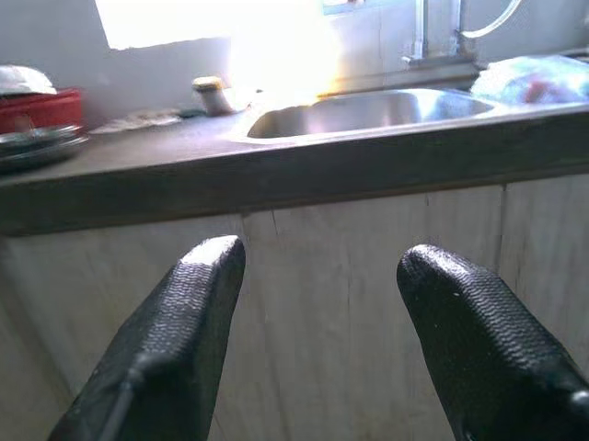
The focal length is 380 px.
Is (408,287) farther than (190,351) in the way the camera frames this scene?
Yes

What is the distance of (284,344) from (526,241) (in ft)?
1.377

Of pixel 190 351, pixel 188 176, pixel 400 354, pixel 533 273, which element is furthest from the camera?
pixel 400 354

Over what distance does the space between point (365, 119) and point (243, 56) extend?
34.9 cm

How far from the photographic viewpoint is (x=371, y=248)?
56.5 cm

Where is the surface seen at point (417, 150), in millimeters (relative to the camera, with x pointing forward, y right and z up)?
(482, 152, 91)

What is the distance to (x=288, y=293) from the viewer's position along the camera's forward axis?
60.7 centimetres

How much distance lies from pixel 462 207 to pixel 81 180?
535mm

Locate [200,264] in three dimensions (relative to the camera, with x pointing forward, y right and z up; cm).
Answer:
(7.7, -2.0, -0.9)

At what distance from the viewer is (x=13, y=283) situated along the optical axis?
61.7cm

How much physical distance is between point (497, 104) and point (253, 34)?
1.958 feet

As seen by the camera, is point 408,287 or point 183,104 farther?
point 183,104

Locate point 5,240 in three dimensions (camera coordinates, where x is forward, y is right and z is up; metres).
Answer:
(0.572, -0.450, -0.029)

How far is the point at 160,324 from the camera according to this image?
61 millimetres

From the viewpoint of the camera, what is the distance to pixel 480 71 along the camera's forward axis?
3.096 feet

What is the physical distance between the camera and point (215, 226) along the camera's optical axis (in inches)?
21.95

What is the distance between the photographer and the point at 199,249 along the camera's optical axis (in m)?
0.087

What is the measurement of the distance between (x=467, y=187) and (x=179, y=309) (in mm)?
517

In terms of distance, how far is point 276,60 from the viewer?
94.8 cm

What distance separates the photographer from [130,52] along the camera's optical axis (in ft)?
3.100

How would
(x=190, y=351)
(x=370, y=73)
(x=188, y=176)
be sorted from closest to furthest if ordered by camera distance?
(x=190, y=351) → (x=188, y=176) → (x=370, y=73)

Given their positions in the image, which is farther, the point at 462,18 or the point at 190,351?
the point at 462,18
